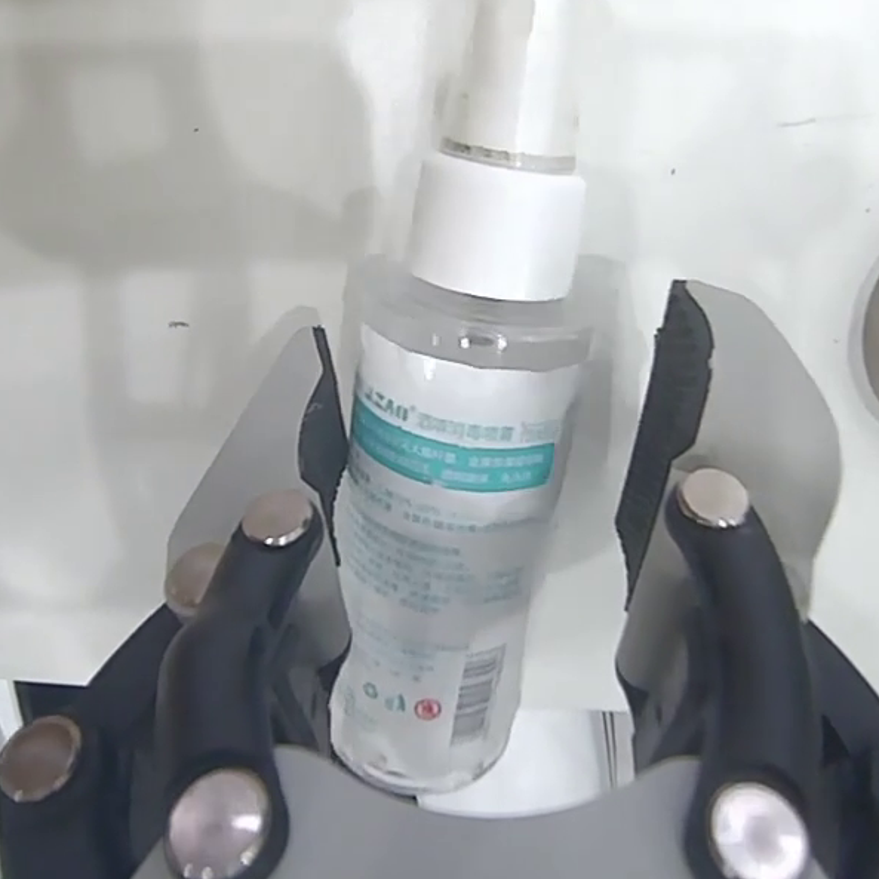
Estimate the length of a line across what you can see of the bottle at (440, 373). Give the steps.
Real size ≈ 3.4 cm
Edge pixels: (357, 369), (579, 382)
Apparent size = √((579 - 357)² + (382 - 369)²) = 222 px
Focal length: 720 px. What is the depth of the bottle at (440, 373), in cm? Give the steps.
Depth = focal length × real size / apparent size = 720 × 3.4 / 222 = 11.0 cm
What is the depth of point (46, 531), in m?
0.160
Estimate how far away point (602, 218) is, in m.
0.132
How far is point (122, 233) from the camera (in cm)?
13.7
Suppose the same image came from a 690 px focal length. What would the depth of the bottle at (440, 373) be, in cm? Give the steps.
Depth = focal length × real size / apparent size = 690 × 3.4 / 222 = 10.6 cm
